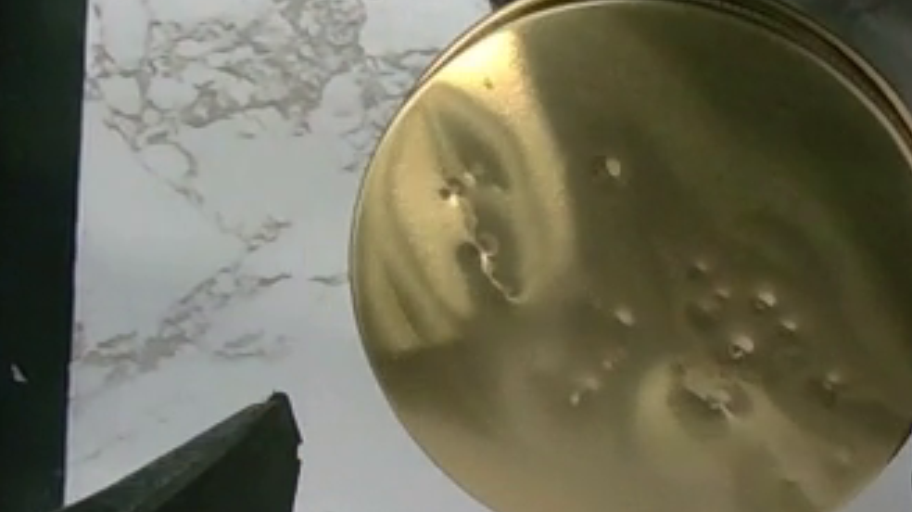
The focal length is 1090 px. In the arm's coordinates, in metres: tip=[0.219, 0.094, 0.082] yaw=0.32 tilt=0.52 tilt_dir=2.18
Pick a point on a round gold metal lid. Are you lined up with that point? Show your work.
Round gold metal lid: pixel (654, 254)
Going straight down, the gripper lands at: (606, 429)
Offset right in the image ≈ 0.007 m
Offset up in the image ≈ 0.026 m
Image right, in the arm's axes = (cos(yaw), sin(yaw)) = (cos(0.32), sin(0.32)) = (0.949, 0.315)
Image up, in the arm's axes = (-sin(yaw), cos(yaw)) = (-0.315, 0.949)
Move = offset right · image right + offset up · image up = 0.007 · (0.949, 0.315) + 0.026 · (-0.315, 0.949) = (-0.002, 0.027) m
New position = tip + move = (0.219, 0.094) + (-0.002, 0.027) = (0.217, 0.121) m
Length of the move = √((-0.002)² + 0.027²) = 0.027 m
Lined up (within 0.02 m)? 0.027 ≥ 0.02, so no
